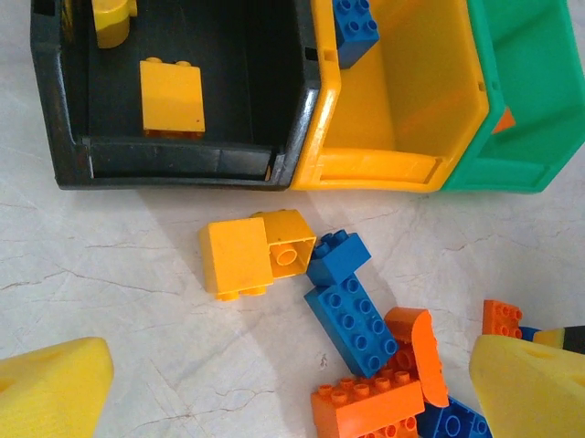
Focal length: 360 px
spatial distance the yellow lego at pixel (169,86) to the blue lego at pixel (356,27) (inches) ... 5
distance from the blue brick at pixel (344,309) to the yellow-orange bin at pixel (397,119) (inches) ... 6
